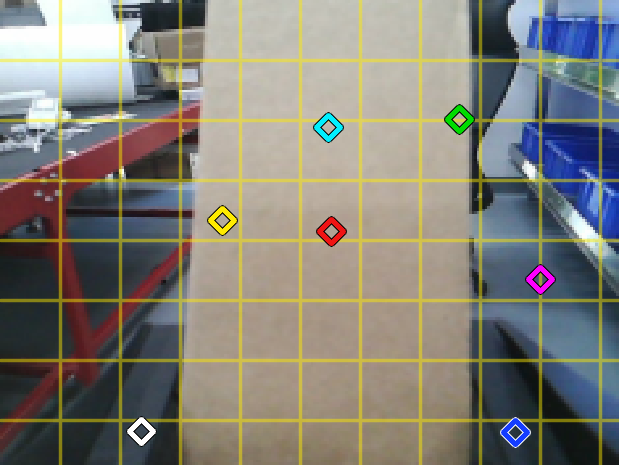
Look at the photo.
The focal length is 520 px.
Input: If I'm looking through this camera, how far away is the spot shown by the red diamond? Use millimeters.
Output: 84mm
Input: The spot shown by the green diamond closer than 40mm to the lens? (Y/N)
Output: N
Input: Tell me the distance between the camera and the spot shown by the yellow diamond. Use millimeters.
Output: 84mm
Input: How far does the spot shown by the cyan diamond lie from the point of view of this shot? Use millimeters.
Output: 84mm
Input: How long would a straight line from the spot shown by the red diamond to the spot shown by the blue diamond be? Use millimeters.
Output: 39mm
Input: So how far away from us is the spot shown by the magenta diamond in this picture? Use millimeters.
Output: 2330mm
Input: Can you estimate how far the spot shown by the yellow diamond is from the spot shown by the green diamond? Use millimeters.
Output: 41mm
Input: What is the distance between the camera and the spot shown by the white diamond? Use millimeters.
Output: 75mm
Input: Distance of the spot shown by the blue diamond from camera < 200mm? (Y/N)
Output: Y
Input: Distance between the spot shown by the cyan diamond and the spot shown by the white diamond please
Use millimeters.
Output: 53mm
